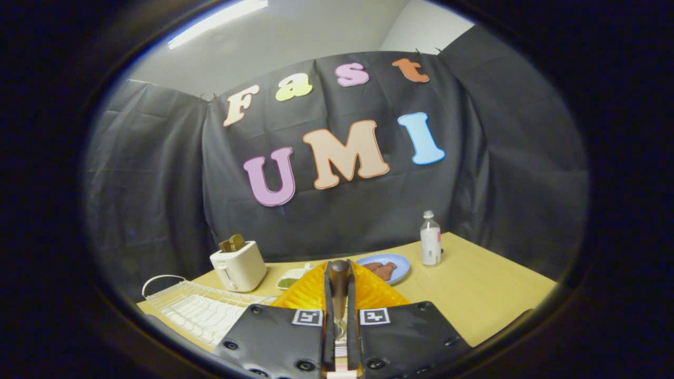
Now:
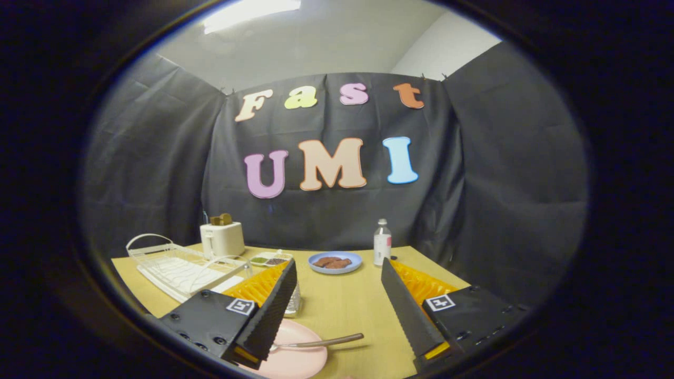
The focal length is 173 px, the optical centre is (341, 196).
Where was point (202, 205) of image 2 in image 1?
[209, 225]
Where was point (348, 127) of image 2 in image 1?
[355, 110]
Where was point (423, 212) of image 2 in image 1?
[456, 194]
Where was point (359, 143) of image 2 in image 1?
[373, 126]
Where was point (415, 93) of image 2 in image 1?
[417, 68]
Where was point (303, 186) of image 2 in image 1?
[318, 184]
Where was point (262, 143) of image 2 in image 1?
[260, 144]
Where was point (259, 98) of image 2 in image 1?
[246, 96]
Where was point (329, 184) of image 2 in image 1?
[348, 177]
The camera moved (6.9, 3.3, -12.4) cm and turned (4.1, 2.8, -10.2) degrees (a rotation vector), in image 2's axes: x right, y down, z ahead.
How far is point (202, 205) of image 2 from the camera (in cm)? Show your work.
In image 1: (209, 225)
Lens distortion: too large to triangulate
Depth ≈ 91.1 cm
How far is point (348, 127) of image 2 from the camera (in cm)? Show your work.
In image 1: (355, 110)
Lens distortion: too large to triangulate
Depth ≈ 91.9 cm
